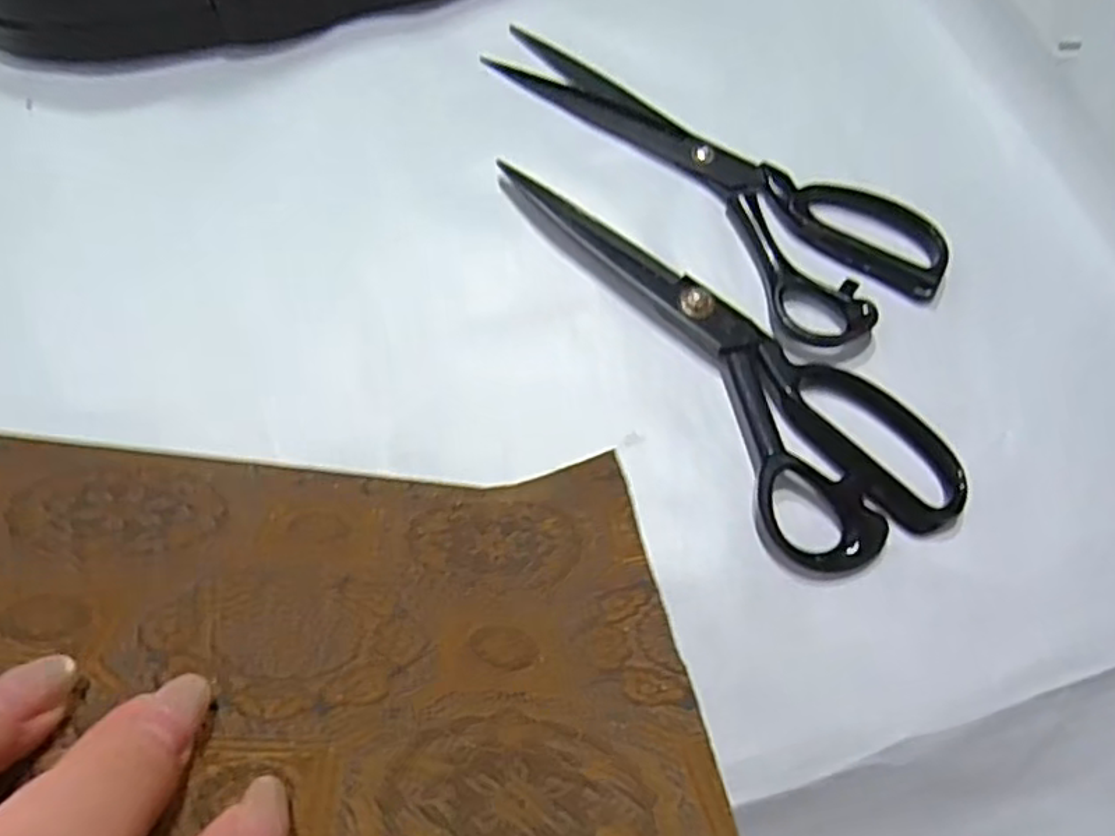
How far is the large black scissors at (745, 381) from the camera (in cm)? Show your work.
Opposite edges: (501, 179), (968, 493)
True size across the view ≈ 24.4 cm
Size in pixels = √((968 − 501)² + (493 − 179)²) = 563 px
Focal length ≈ 820 px
Distance = focal length × true size / size in pixels = 820 × 24.4 / 563 = 35.5 cm
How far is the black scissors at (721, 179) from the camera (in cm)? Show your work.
Opposite edges: (482, 62), (944, 273)
True size across the view ≈ 24.2 cm
Size in pixels = √((944 − 482)² + (273 − 62)²) = 508 px
Distance = focal length × true size / size in pixels = 820 × 24.2 / 508 = 39.1 cm
